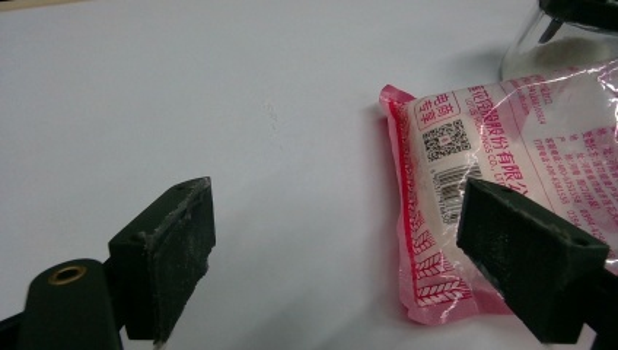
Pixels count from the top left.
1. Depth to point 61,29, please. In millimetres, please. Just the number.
292
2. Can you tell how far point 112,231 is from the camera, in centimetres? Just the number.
15.8
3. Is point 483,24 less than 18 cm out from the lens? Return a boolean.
False
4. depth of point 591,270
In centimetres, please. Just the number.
6.4
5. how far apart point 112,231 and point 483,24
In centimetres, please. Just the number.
46.1
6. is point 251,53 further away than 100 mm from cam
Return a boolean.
True
